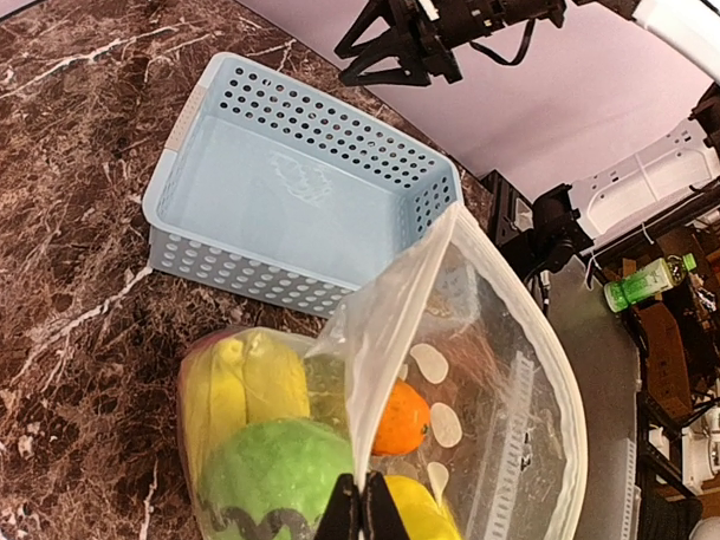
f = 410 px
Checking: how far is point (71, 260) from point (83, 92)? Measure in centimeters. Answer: 19.4 cm
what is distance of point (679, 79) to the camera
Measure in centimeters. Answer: 46.7 cm
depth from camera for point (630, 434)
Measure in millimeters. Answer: 620 mm
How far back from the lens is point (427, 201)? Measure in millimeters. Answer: 469 mm
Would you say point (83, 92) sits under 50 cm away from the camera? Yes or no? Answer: yes
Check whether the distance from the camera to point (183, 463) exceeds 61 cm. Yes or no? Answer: no
